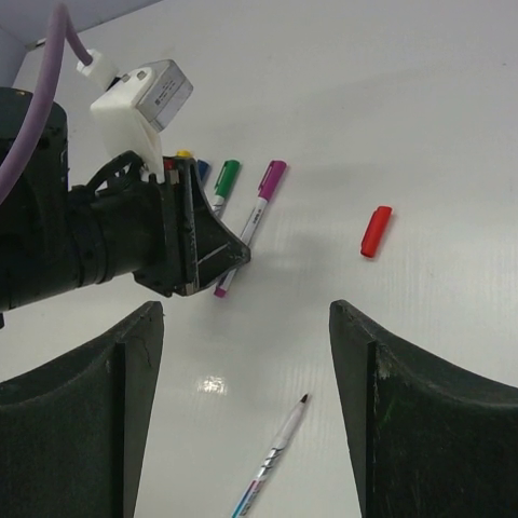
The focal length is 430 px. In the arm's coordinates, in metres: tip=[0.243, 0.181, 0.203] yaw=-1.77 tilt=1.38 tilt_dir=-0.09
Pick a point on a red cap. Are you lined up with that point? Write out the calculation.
Red cap: pixel (378, 232)
Where the gripper would land if lowered vertically: (374, 390)
Gap right in the picture ≈ 0.021 m
Gap up in the picture ≈ 0.117 m
Picture right, in the arm's axes = (cos(yaw), sin(yaw)) = (cos(-1.77), sin(-1.77)) = (-0.198, -0.980)
Picture up, in the arm's axes = (-sin(yaw), cos(yaw)) = (0.980, -0.198)
Move = gap right * picture right + gap up * picture up = 0.021 * (-0.198, -0.980) + 0.117 * (0.980, -0.198) = (0.111, -0.044) m
Goal = tip + move = (0.243, 0.181) + (0.111, -0.044) = (0.354, 0.137) m
Distance to move = sqrt(0.111^2 + (-0.044)^2) = 0.119 m
Lined up (within 0.02 m)? 0.119 >= 0.02, so no
